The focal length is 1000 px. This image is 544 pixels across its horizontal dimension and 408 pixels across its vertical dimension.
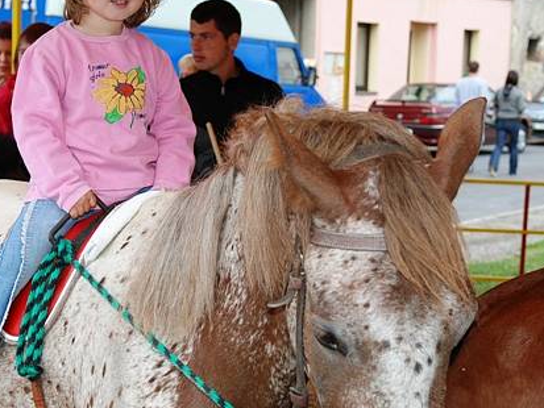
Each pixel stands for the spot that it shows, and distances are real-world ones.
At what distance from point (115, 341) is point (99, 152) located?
1.97 ft

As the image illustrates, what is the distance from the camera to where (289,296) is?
197 cm

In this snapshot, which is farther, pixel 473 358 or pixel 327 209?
pixel 473 358

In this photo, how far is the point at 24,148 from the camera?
99.4 inches

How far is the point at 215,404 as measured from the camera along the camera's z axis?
2135mm

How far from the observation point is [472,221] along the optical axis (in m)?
12.9

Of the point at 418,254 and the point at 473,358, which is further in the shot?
the point at 473,358

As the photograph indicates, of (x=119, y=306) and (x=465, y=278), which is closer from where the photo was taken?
(x=465, y=278)

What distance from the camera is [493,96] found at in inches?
859

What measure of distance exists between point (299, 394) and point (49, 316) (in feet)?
2.56

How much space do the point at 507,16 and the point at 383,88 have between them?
6.33 m

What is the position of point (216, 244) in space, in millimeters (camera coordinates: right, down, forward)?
(-121, 88, 2167)

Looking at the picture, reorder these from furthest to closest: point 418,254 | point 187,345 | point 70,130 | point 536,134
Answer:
point 536,134 > point 70,130 > point 187,345 > point 418,254

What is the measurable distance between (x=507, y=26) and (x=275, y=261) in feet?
103

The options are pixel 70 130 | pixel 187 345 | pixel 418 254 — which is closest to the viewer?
pixel 418 254

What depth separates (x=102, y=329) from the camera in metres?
2.33

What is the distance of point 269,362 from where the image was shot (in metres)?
2.11

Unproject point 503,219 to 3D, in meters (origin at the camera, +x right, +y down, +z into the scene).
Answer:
(3.05, 0.20, 13.25)

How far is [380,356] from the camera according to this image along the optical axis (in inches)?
69.4

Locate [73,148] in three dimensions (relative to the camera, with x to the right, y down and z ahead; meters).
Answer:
(-0.53, -0.15, 2.64)

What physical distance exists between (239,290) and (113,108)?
2.50 feet

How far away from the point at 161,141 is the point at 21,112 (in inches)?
17.4

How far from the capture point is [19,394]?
257 cm
